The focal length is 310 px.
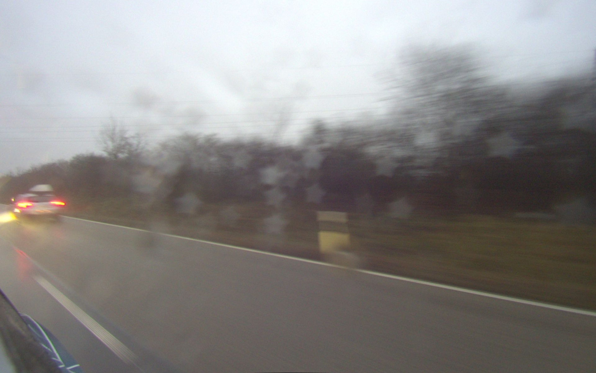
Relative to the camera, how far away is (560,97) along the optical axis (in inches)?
298

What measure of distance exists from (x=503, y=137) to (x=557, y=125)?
1187 millimetres

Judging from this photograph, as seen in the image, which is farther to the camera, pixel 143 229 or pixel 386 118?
pixel 143 229

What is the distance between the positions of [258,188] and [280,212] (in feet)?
8.60

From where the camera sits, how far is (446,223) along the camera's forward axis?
8138mm

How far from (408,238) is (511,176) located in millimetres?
3151

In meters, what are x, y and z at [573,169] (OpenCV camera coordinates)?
(6.59, -0.35, 7.28)

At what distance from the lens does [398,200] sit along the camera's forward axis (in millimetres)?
9959

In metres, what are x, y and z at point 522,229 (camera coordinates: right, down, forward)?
(5.30, 0.99, 7.16)

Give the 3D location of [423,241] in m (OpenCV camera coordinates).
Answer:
(3.32, 1.38, 7.92)

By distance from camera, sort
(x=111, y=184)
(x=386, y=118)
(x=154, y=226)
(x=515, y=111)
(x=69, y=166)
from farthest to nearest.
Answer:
(x=69, y=166) > (x=111, y=184) > (x=154, y=226) > (x=386, y=118) > (x=515, y=111)

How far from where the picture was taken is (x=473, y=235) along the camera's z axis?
749cm

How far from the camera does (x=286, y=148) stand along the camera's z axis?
1432 cm

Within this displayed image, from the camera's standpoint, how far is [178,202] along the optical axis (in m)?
18.5

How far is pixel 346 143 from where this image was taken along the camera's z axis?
12052 mm

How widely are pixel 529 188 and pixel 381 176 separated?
4125mm

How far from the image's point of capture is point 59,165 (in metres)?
40.5

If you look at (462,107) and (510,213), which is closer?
(510,213)

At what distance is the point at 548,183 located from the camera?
753 centimetres

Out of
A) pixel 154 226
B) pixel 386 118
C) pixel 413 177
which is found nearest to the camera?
pixel 413 177

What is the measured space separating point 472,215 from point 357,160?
4.65 meters

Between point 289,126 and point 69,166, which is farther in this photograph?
point 69,166

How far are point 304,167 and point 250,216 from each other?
3.03 meters
